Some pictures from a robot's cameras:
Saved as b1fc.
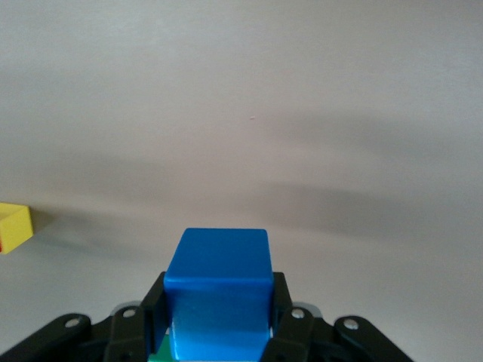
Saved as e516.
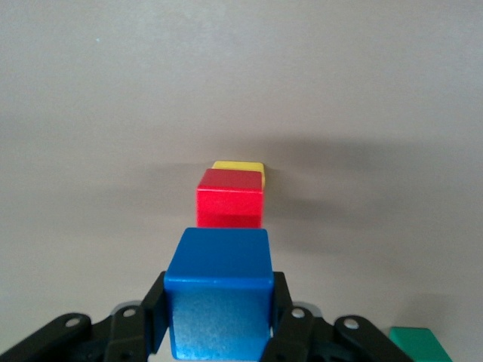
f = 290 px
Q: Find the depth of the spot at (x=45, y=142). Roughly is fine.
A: 30 cm
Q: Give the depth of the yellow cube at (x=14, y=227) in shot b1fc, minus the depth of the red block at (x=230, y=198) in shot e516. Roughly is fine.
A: 18 cm
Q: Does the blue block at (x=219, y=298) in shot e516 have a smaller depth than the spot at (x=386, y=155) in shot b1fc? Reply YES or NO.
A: YES
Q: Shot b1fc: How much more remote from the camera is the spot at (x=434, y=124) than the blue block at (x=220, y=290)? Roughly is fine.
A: 20 cm
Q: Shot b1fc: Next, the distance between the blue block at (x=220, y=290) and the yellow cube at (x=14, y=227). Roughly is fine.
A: 39 cm
